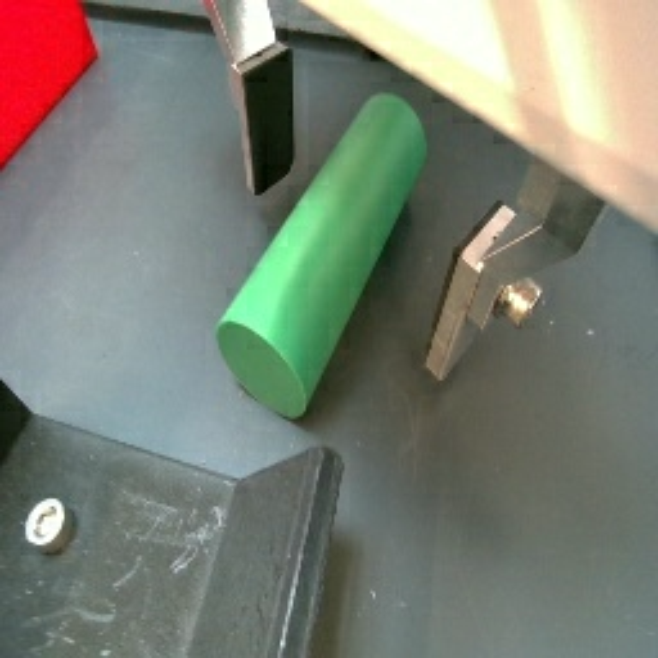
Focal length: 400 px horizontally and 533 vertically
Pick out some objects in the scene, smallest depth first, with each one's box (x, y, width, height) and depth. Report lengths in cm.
green cylinder: [216, 95, 211, 324], 11.0 cm
red block: [0, 0, 98, 170], 21.3 cm

